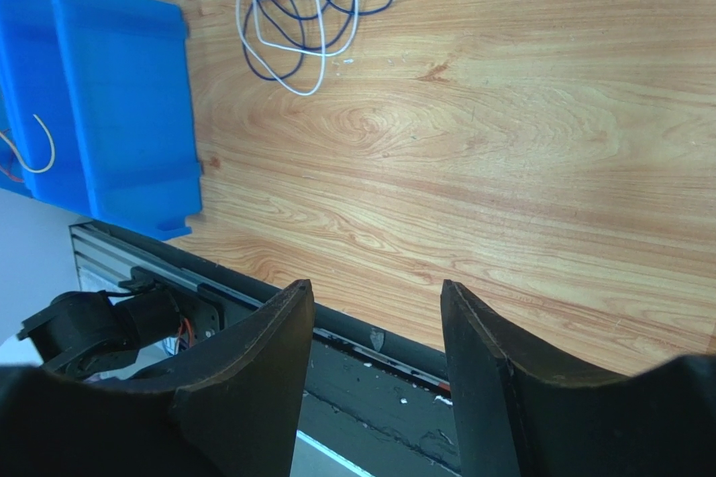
In the photo, the blue bin seen at (88, 56) is found to the left of the gripper.
Along where the gripper points, the separation between its tips and the blue bin seen at (88, 56) is 26 centimetres.
